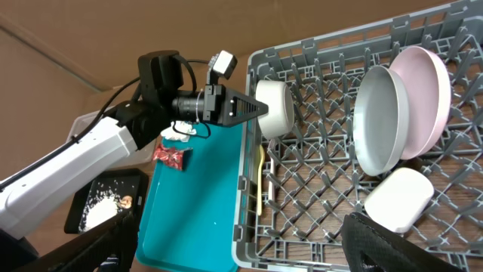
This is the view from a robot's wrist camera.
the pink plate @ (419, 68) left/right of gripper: right
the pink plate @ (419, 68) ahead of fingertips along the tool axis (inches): 12.8
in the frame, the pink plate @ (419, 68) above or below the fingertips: above
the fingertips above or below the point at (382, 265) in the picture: above
